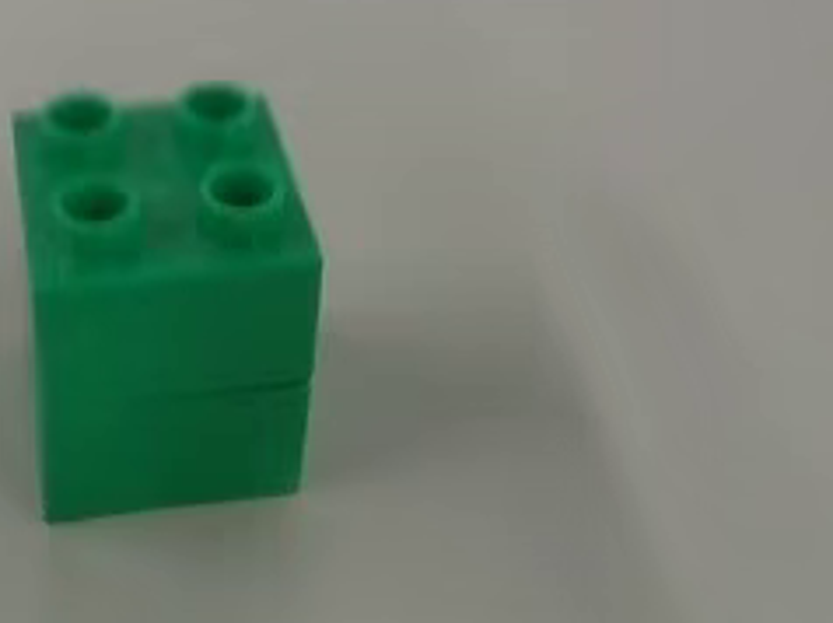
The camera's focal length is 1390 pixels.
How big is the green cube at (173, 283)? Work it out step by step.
Physical size ≈ 4.5 cm
Edges: (160, 103), (191, 504)
Apparent size = √((191 - 160)² + (504 - 103)²) = 402 px
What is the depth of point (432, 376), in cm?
17.1
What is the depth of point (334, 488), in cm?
15.6
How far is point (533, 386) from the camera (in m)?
0.170
